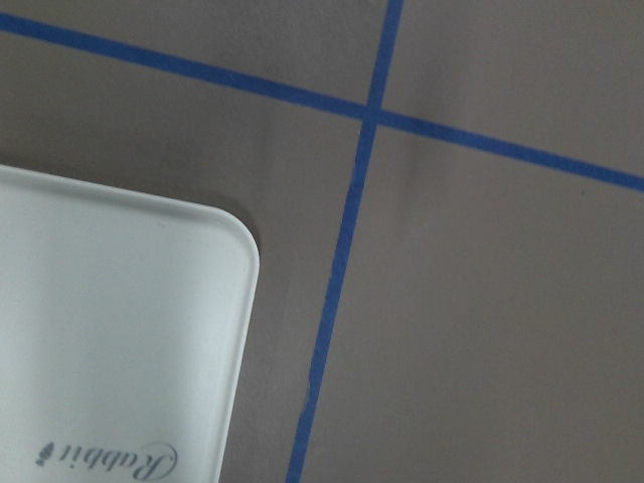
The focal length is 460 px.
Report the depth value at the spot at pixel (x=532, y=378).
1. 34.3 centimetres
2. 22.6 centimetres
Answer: 1
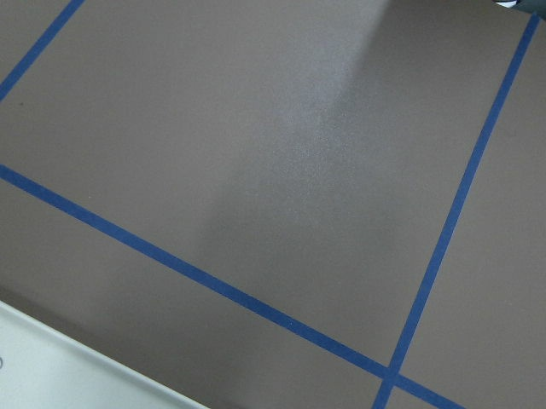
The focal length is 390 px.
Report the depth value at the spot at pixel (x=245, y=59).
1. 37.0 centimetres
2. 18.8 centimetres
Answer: 1
